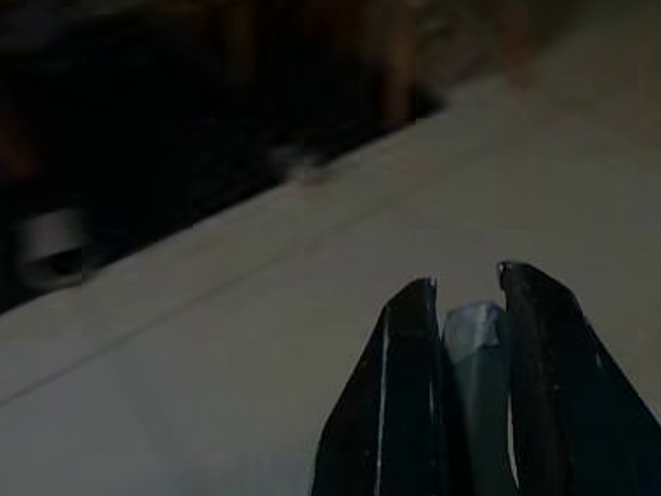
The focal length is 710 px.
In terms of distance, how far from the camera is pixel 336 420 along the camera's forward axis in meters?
0.082

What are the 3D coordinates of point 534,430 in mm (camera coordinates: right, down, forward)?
(23, 20, 77)

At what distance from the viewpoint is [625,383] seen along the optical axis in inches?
3.10

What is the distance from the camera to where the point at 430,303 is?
95mm

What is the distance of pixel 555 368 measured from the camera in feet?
0.259

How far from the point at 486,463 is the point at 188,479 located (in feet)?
3.121

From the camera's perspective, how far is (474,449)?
3.21 inches

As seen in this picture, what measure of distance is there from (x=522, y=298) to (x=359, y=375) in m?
0.023

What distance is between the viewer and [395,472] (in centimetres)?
7.0

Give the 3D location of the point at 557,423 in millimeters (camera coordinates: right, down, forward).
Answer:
(24, 18, 73)

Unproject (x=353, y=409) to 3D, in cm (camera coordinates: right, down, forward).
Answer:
(0.3, 1.8, 8.1)

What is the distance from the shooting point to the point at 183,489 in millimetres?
963

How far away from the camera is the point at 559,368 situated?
0.079 meters

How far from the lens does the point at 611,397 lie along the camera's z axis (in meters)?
0.076
